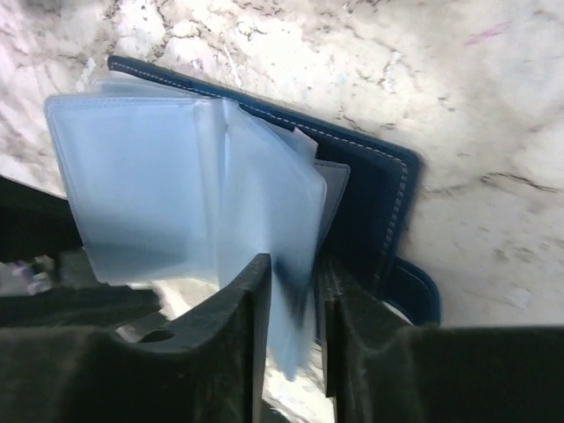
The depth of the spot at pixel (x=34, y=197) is 17.4cm.
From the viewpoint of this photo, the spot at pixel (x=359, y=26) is 11.2cm away.
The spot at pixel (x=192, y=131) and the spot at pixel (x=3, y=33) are 19.9cm apart.
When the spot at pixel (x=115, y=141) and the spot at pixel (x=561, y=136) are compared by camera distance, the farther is the spot at pixel (x=115, y=141).
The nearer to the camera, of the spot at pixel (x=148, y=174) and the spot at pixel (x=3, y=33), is the spot at pixel (x=148, y=174).
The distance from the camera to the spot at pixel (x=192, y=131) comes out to 17.0cm.
